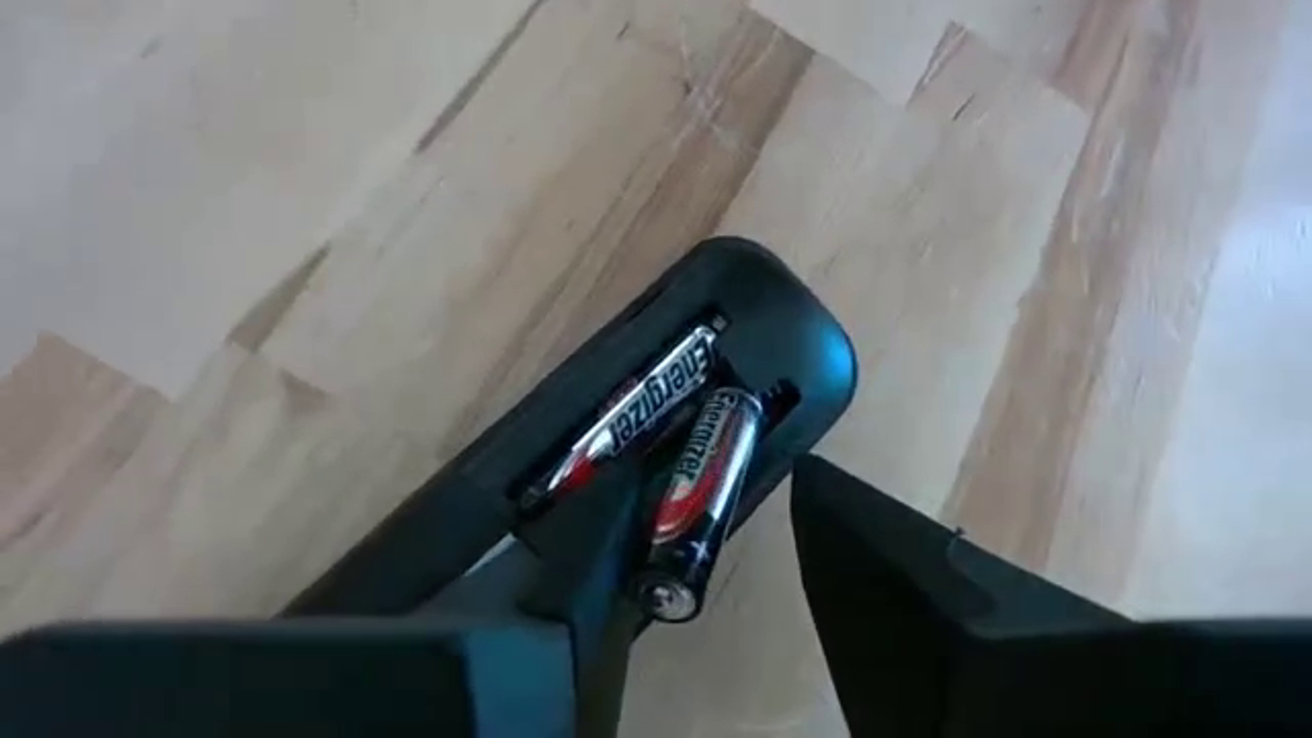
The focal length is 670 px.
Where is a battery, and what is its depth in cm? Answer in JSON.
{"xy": [704, 490], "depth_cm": 9.2}
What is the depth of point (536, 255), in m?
0.12
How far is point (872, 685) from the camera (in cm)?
7.6
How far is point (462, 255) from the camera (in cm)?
11.6
